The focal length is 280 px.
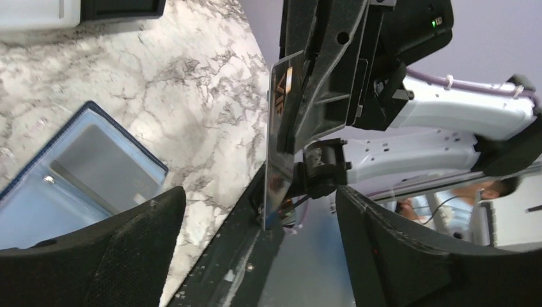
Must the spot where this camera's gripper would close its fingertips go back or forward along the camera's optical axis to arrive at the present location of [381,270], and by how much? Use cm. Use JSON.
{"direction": "back", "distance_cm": 6.0}

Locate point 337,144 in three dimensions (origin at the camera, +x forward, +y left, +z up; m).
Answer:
(0.470, -0.109, 0.021)

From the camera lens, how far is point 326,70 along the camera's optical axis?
0.17 metres

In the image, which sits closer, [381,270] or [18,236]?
[381,270]

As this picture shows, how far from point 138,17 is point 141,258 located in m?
0.29

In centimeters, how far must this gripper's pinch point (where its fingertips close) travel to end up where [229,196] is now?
26.3

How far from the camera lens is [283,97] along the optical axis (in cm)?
13.9

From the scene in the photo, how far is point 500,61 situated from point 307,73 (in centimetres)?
64.7

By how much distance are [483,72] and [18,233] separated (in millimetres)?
795

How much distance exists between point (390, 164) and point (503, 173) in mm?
169

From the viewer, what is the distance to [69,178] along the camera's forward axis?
21.0cm

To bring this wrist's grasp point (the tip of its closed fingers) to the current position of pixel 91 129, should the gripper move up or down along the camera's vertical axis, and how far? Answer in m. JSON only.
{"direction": "up", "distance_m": 0.042}

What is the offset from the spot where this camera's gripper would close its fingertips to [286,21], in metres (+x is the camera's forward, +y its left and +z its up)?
(0.035, -0.016, 0.109)

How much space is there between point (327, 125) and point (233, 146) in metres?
0.27

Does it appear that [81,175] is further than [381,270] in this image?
Yes

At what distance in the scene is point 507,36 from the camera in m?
0.57

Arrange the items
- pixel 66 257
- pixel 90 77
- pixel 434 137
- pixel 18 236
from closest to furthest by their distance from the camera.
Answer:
pixel 66 257 < pixel 18 236 < pixel 90 77 < pixel 434 137

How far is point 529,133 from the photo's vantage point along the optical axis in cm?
35.6

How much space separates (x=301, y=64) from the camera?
15.9 centimetres

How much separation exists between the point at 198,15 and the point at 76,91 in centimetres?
29.3

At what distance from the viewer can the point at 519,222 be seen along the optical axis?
78.85 inches

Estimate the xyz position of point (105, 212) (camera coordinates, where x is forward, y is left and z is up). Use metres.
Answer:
(0.228, 0.139, -0.046)

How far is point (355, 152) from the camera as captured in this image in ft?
1.50

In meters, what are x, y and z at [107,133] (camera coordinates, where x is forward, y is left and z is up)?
(0.247, 0.150, 0.021)

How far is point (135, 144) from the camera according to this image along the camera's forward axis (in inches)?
10.86

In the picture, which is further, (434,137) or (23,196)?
(434,137)

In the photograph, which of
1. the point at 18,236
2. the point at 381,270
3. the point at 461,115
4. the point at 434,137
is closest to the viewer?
the point at 381,270
